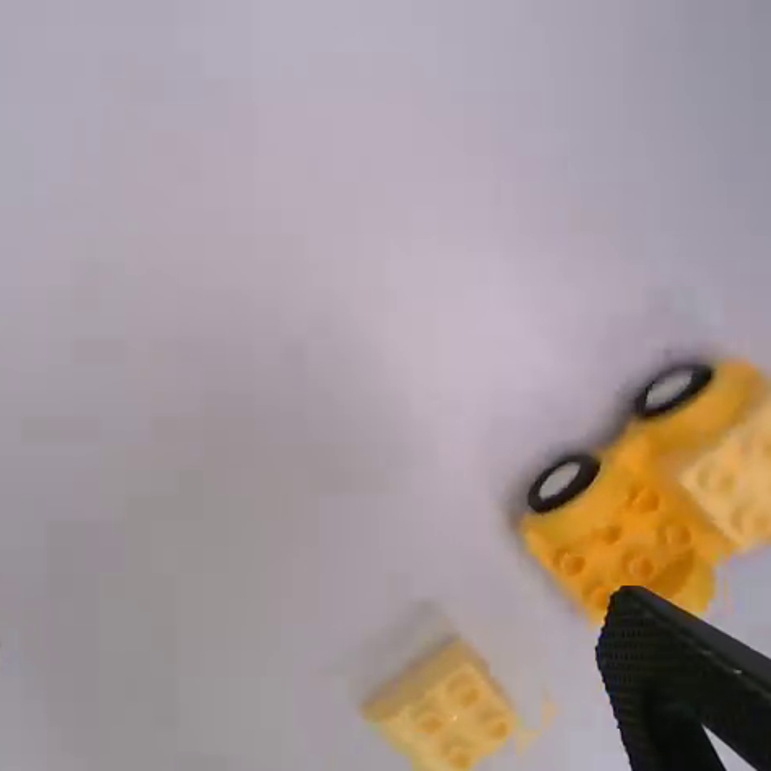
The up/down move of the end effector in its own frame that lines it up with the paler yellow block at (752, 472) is 3.2 centimetres down.
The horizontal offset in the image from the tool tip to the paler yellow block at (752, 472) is 13.8 centimetres to the right.
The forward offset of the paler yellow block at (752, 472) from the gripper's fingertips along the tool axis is 9.1 centimetres.
